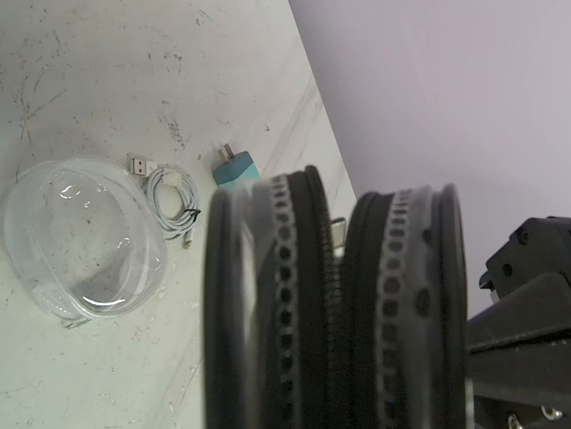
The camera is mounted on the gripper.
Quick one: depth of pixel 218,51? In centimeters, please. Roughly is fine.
~48 cm.
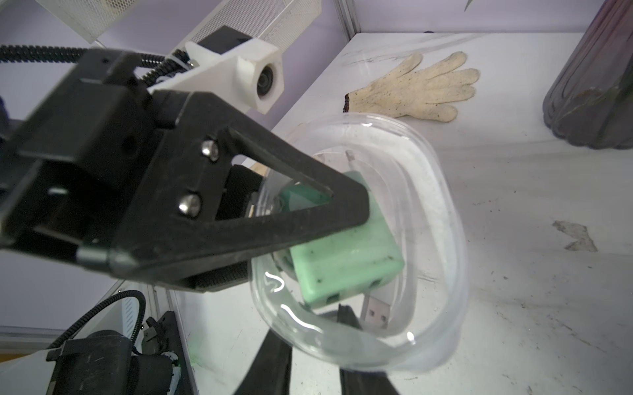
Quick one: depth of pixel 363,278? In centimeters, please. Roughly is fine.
~8 cm.
